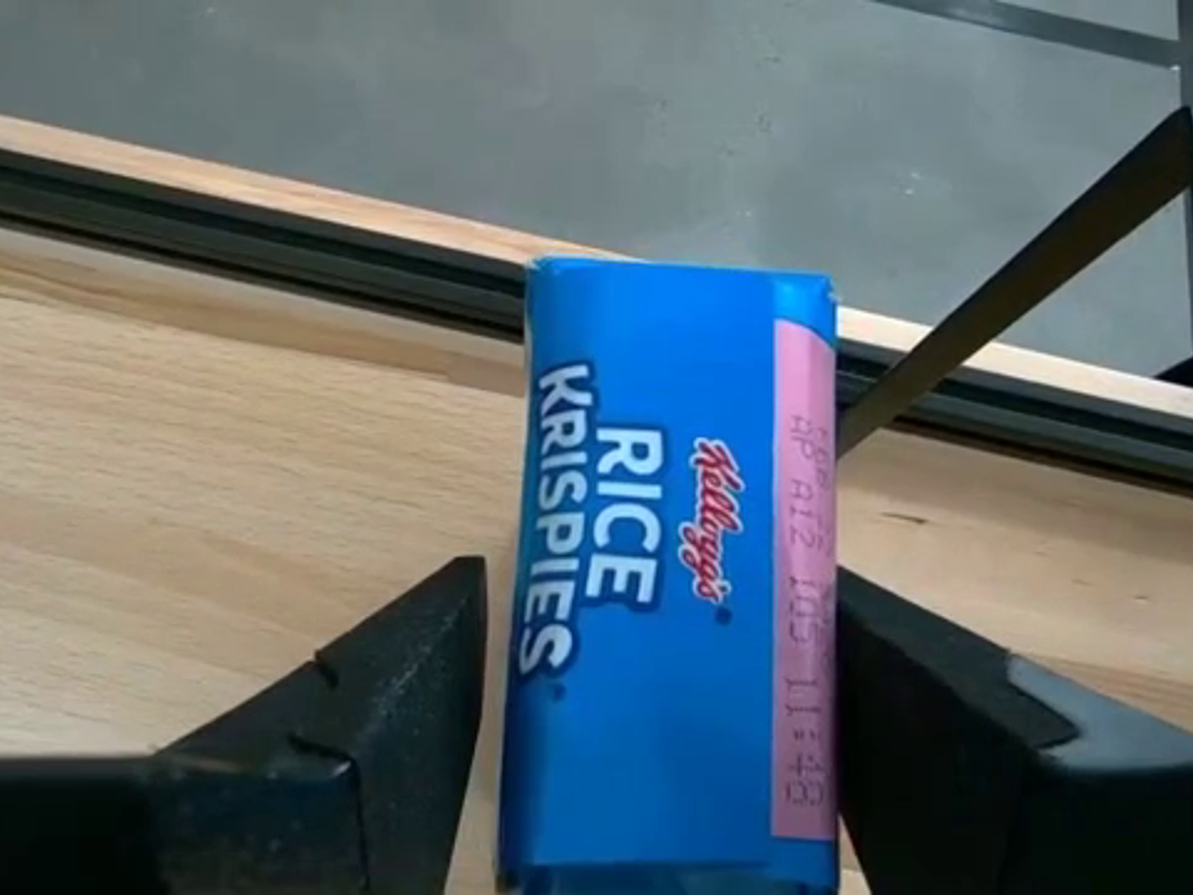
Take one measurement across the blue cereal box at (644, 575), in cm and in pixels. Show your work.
True size: about 3.4 cm
Edges: (518, 575), (833, 575)
Apparent size = 833 - 518 = 315 px
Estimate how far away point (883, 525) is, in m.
0.27
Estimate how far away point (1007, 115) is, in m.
1.44
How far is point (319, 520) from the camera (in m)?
0.21
